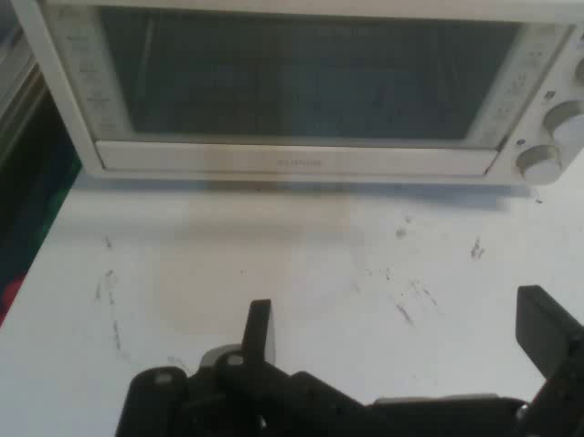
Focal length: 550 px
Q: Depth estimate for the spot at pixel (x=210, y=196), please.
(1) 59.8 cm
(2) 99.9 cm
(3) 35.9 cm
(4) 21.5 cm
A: (1) 59.8 cm
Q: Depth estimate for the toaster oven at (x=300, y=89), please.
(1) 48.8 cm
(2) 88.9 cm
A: (1) 48.8 cm
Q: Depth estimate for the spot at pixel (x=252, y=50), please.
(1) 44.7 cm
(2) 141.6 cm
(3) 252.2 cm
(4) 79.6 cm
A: (1) 44.7 cm
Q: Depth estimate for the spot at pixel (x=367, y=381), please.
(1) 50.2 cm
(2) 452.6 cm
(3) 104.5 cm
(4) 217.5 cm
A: (1) 50.2 cm
